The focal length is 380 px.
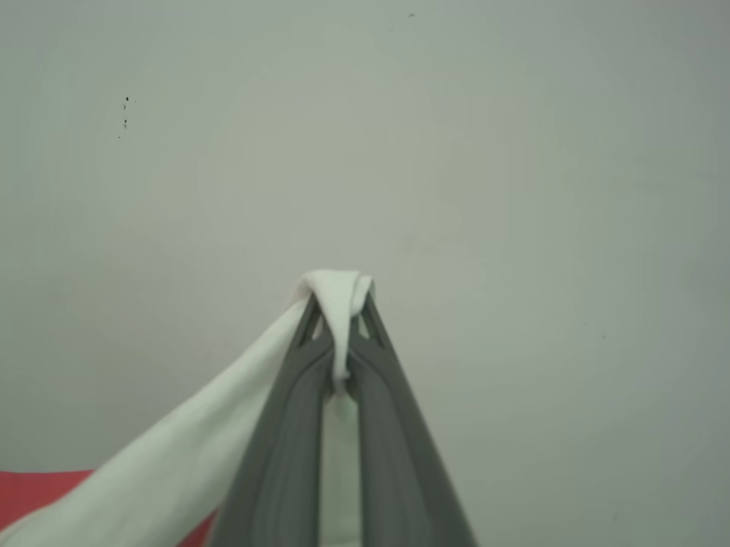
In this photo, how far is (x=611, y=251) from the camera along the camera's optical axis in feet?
1.202

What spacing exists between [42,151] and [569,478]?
29.02 inches

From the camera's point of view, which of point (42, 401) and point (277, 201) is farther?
point (42, 401)

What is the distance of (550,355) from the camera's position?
394 mm

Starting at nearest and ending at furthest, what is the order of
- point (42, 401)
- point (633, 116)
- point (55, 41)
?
point (633, 116) → point (55, 41) → point (42, 401)

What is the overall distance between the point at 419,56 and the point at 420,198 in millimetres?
133

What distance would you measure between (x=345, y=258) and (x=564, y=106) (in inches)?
9.91

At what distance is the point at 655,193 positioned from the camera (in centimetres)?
34.7

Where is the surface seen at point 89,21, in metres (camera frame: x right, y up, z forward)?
(-0.303, 0.279, 0.372)

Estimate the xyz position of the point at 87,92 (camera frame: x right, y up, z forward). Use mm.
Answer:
(-329, 216, 405)

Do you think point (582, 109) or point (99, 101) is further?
point (99, 101)

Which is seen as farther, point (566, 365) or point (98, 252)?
point (98, 252)

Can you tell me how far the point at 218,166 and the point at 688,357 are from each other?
528 millimetres

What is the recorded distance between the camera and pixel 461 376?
16.16 inches

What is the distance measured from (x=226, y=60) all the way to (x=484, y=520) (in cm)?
59.0

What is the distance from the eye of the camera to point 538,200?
36.5cm

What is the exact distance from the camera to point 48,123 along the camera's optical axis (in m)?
0.420

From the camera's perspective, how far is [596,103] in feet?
1.116

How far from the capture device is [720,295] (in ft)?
1.178

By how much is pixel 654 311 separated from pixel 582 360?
82 mm

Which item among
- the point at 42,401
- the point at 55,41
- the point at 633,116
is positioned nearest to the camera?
the point at 633,116

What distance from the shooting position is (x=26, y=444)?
0.513 m

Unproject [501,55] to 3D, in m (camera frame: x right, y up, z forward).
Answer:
(0.125, 0.200, 0.342)
